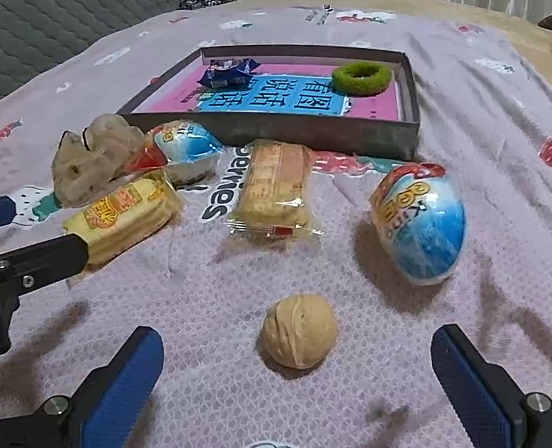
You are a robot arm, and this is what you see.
range to the point at (149, 120) = 333 mm
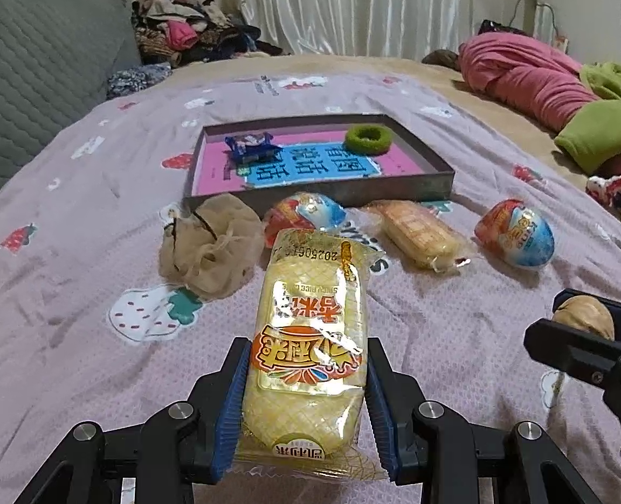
range to the point at (260, 434) = 88 mm
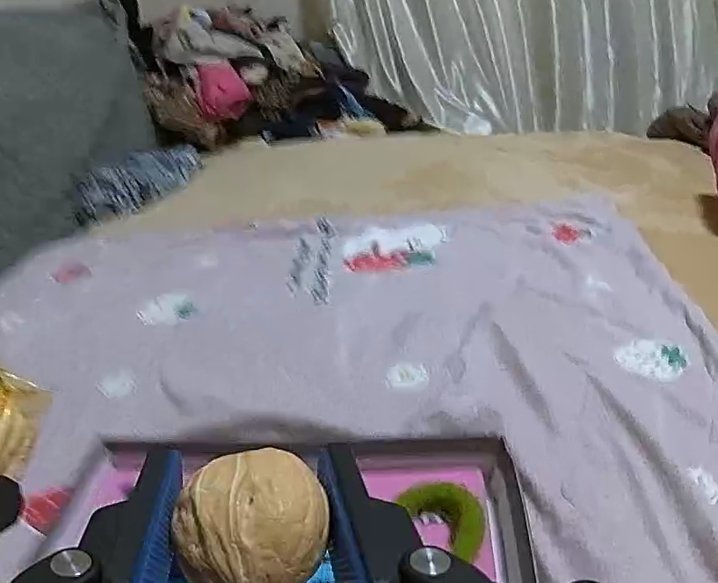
range to the point at (80, 231) = 1116 mm
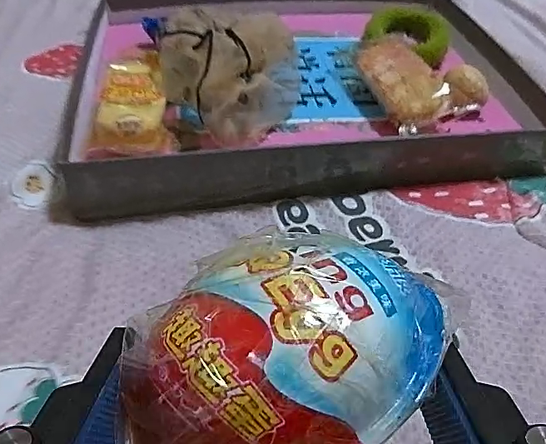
range to the point at (385, 430) = 90 mm
